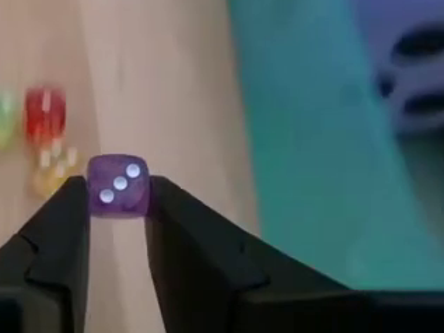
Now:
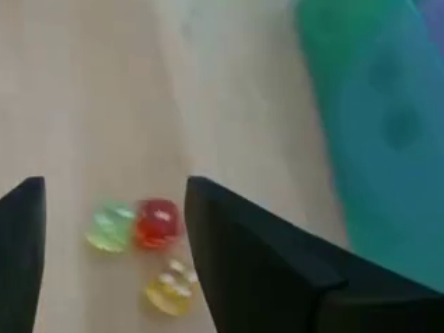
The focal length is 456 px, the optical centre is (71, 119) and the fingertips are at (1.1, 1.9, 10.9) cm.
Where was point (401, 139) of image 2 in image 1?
[287, 14]
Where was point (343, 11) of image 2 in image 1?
out of view
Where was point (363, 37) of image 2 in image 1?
out of view
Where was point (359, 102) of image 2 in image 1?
out of view
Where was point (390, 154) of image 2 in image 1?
[278, 32]
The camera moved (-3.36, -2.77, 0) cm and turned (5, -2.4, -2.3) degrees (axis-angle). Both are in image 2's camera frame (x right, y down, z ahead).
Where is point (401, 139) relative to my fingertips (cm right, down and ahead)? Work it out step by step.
In image 1: (287, 14)
Lens distortion: small
With the camera's turn undone = (287, 14) rotated by (-5, 2.4, 2.3) degrees = (311, 63)
Shift in x = 311 - 401 = -90 px
Pixels from centre = 311 - 71 = 240 px
Depth = (focal length · move right - pixels from centre · move ahead) / shift = (456 · (-3.36) - 240 · 0) / (-90) = (-1532.16 - 0) / (-90) = -1532.16 / (-90) = 17.0 cm
Right of the camera = (x - centre x) · depth / focal length = (401 - 71) · 17.0 / 456 = 12.3 cm
Down from the camera = (y - centre y) · depth / focal length = (139 - 119) · 17.0 / 456 = 0.7 cm
Offset = (right, down, depth) - fingertips = (12.3, 0.7, 17.0) - (1.1, 1.9, 10.9) = (11.2, -1.2, 6.1) cm
Would closing now pinch that exact spot? no
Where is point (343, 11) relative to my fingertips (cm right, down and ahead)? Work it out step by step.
In image 1: out of view, so can't triangulate
Depth ≈ 21.1 cm
Right of the camera = (x - centre x) · depth / focal length = (343 - 71) · 21.1 / 456 = 12.6 cm
Down from the camera = (y - centre y) · depth / focal length = (11 - 119) · 21.1 / 456 = -5.0 cm
Offset = (right, down, depth) - fingertips = (12.6, -5.0, 21.1) - (1.1, 1.9, 10.9) = (11.5, -6.9, 10.2) cm
Would closing now pinch that exact spot? no
